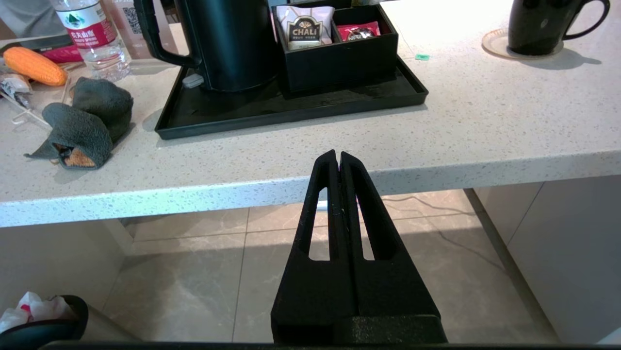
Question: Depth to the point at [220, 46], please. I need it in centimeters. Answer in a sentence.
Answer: The camera is separated from the point at [220, 46] by 43.5 cm.

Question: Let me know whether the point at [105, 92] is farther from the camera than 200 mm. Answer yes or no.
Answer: Yes.

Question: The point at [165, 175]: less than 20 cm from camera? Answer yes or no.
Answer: No.

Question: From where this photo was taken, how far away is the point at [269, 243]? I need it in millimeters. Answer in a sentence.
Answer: The point at [269, 243] lies at roughly 1292 mm from the camera.

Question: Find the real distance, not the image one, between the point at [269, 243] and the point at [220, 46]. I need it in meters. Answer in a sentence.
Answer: In the real scene, the point at [269, 243] and the point at [220, 46] are separated by 0.968 m, point to point.

